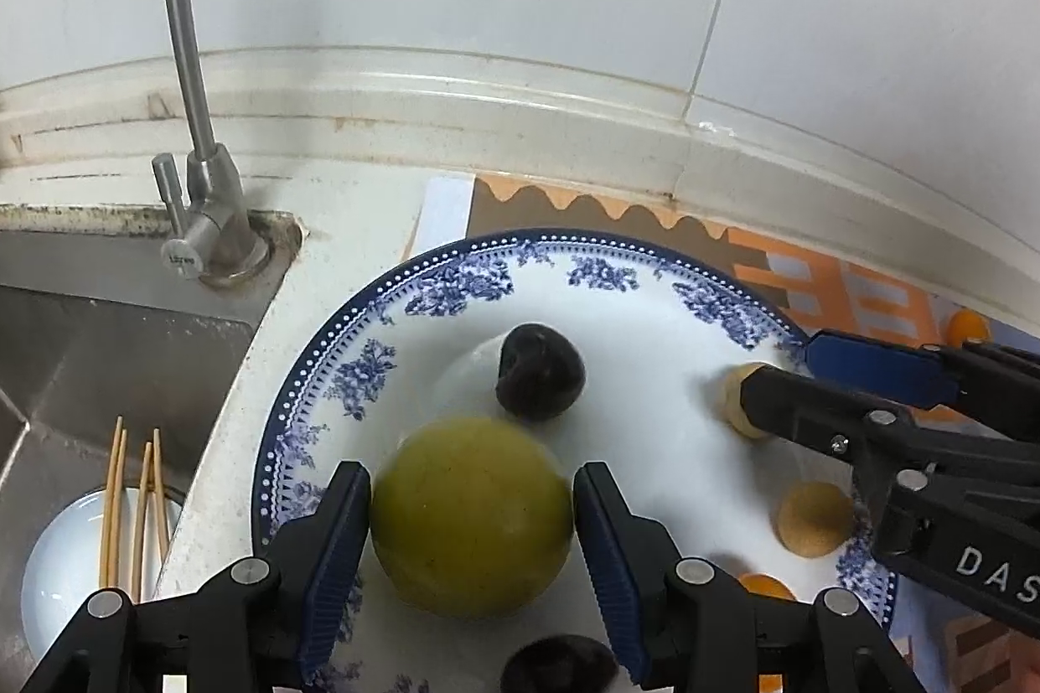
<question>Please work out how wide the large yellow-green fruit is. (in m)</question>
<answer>0.045 metres</answer>
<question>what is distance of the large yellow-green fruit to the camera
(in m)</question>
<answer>0.100 metres</answer>
